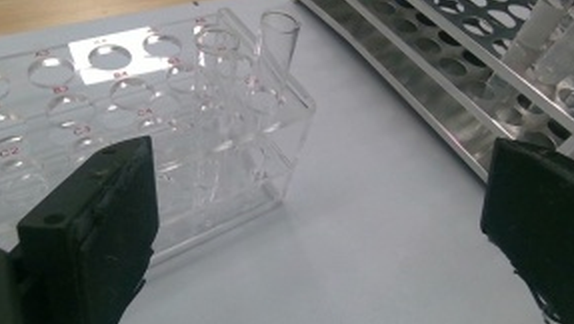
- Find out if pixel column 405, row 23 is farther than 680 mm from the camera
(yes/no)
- no
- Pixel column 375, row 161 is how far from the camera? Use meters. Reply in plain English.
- In this image, the depth of pixel column 375, row 161 is roughly 0.275 m.
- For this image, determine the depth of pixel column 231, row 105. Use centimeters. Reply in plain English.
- Relative to the camera, pixel column 231, row 105 sits at a depth of 18.0 cm.
